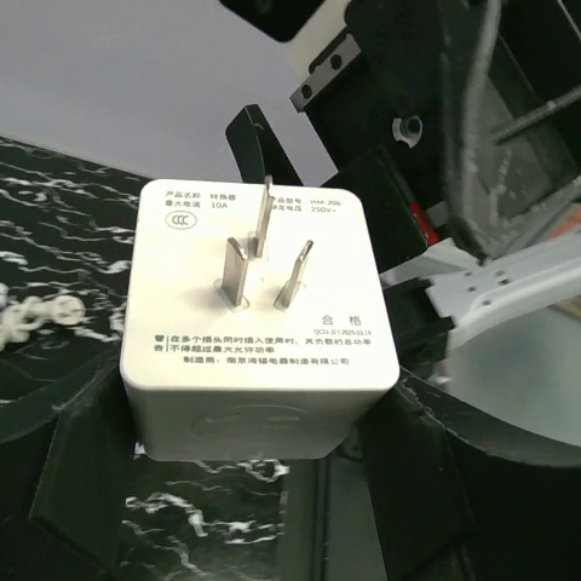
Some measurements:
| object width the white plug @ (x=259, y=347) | 58 millimeters. |
